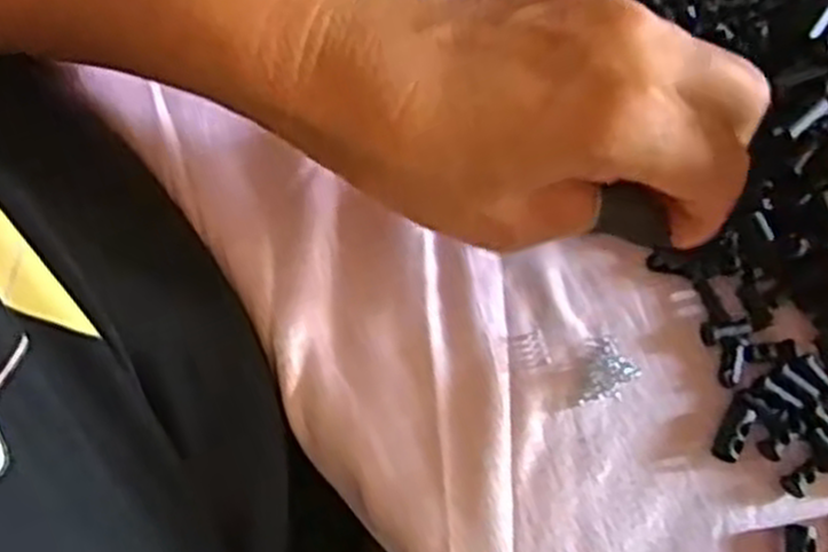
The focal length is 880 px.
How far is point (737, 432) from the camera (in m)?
0.295
